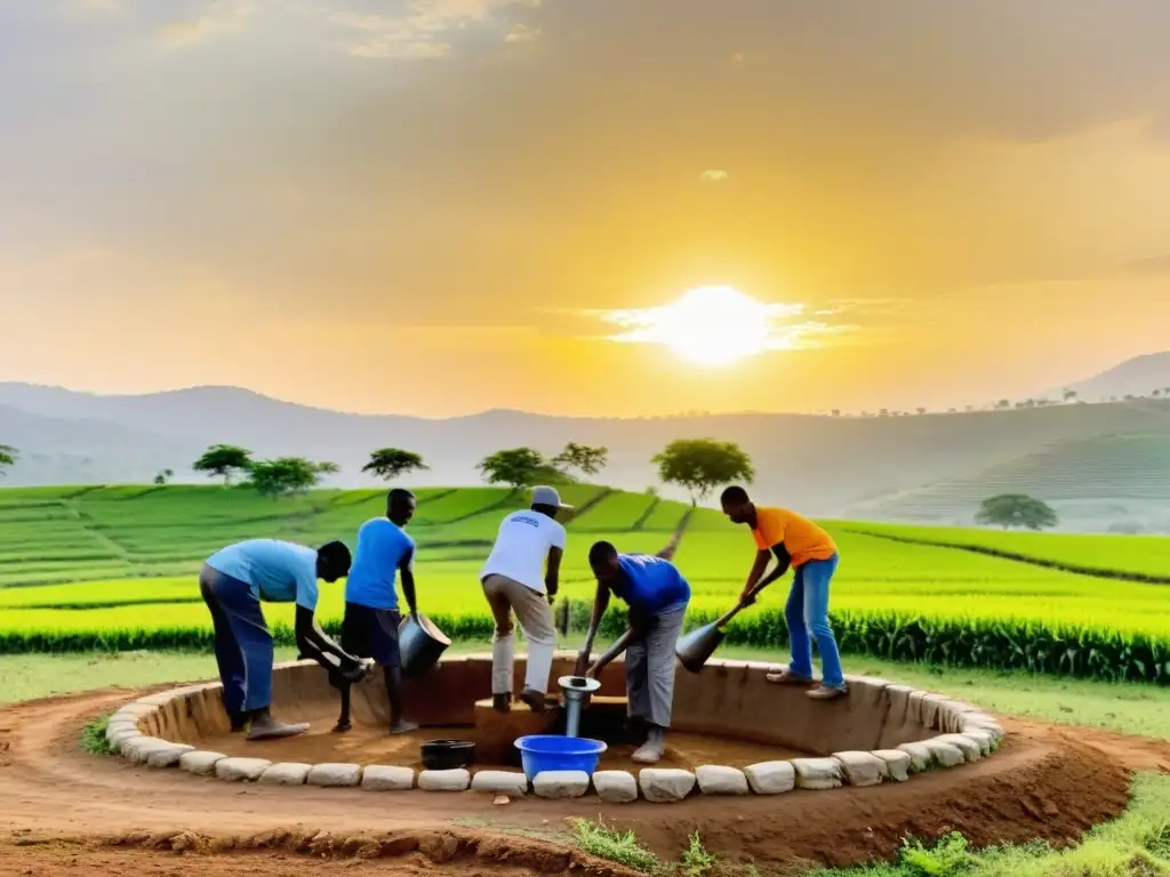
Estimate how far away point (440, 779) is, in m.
5.633
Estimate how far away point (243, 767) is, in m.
6.031
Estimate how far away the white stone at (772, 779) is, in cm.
547.7
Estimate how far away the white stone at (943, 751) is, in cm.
610.2
